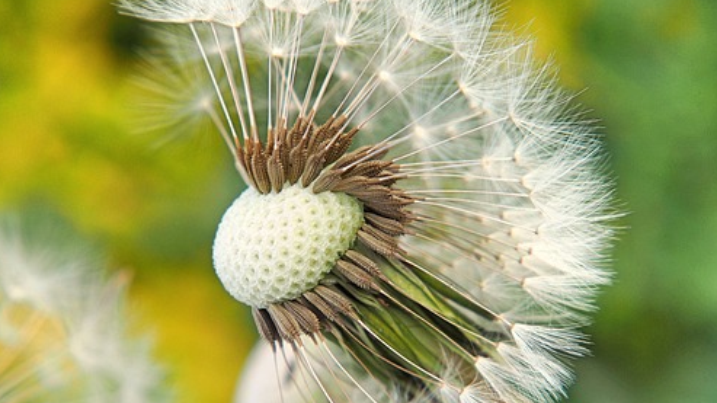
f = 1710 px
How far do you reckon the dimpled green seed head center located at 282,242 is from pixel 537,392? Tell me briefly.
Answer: Looks like 0.8 inches.
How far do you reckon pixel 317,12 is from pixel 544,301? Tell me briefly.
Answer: Looks like 1.2 inches.
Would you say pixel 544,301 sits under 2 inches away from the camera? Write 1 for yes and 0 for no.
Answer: 0
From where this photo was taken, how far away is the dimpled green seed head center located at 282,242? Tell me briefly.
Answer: 4.8 inches.
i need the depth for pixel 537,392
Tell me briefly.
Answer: The camera is 4.7 inches from pixel 537,392.
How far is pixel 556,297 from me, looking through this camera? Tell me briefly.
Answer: About 4.9 inches.
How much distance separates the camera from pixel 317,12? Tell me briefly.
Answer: I'd say 5.3 inches.
